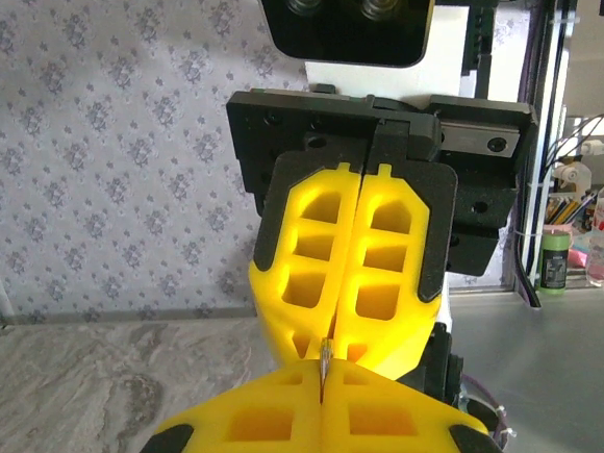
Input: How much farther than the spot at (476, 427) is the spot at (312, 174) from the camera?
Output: About 5.8 cm.
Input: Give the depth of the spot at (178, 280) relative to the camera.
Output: About 79.9 cm.
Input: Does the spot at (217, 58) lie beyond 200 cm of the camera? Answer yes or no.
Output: No.
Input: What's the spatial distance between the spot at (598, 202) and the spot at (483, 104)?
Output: About 74.2 cm.
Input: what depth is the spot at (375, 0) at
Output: About 10.1 cm.
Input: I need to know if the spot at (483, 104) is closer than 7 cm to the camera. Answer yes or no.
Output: No.
